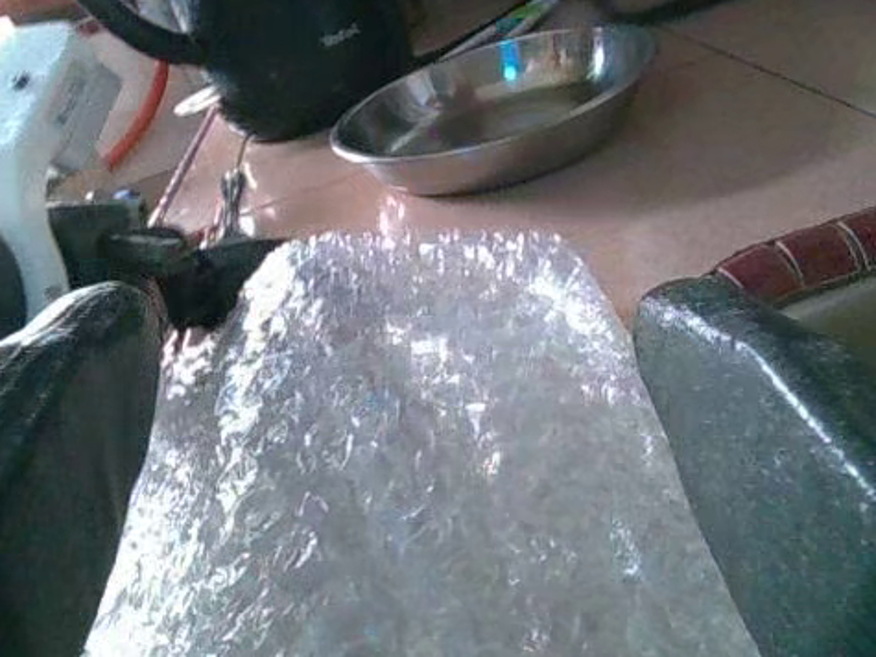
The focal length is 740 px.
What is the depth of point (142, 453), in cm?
9.1
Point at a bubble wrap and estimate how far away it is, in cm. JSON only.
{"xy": [408, 517], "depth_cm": 11.4}
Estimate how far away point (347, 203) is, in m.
0.387
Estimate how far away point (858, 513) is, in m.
0.058
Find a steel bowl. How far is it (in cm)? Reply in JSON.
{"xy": [495, 117], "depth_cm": 40.7}
